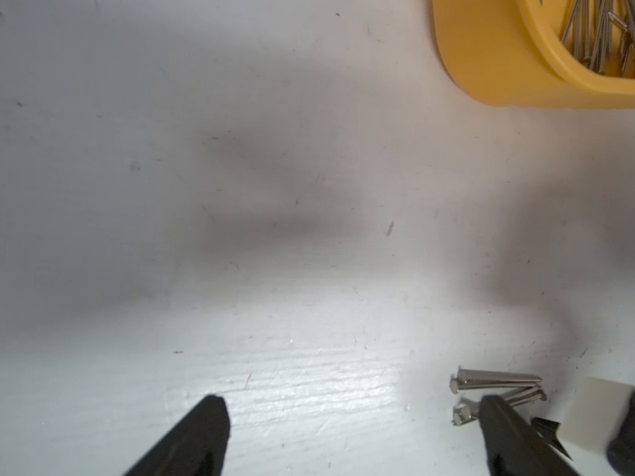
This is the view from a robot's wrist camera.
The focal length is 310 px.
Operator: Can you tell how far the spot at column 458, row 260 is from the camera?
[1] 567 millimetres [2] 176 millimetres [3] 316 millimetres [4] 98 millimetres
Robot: 2
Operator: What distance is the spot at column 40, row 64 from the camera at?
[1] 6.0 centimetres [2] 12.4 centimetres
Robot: 2
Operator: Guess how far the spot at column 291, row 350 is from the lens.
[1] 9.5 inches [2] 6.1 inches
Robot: 2
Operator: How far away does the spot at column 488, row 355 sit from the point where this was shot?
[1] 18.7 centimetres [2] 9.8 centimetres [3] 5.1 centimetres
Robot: 1
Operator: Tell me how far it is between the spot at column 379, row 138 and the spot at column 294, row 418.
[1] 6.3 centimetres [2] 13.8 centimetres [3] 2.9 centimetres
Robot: 2
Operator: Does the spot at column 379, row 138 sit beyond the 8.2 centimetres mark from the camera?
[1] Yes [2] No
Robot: 1
